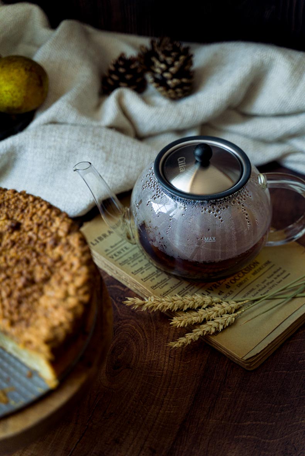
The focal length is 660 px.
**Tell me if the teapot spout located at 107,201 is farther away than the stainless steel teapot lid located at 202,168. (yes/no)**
yes

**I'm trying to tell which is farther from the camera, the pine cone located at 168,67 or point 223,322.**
the pine cone located at 168,67

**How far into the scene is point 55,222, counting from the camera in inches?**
approximately 20.0 inches

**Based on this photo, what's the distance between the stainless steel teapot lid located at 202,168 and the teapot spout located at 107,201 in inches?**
approximately 4.9 inches

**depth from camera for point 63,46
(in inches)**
approximately 28.7 inches

